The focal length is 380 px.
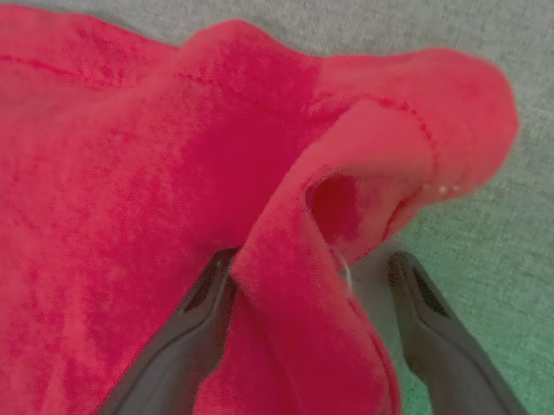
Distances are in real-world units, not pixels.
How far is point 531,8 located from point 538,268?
8.4 cm

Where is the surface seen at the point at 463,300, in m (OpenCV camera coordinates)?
(0.054, 0.027, 0.109)

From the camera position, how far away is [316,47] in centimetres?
12.4

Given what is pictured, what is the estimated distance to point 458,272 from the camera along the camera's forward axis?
0.363ft

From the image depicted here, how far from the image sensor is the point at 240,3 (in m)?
0.130

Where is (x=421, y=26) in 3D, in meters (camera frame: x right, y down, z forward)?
(0.047, -0.059, 0.120)

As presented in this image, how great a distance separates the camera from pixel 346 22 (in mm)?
124

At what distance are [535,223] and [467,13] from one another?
7.1cm

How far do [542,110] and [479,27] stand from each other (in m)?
0.033

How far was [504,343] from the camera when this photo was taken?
0.350 feet

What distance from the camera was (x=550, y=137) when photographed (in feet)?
0.362

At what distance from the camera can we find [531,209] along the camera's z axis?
10.9 centimetres

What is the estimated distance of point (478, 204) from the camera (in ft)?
0.365

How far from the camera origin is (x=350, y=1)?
0.124 metres

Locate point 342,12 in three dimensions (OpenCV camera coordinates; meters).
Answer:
(0.022, -0.065, 0.124)
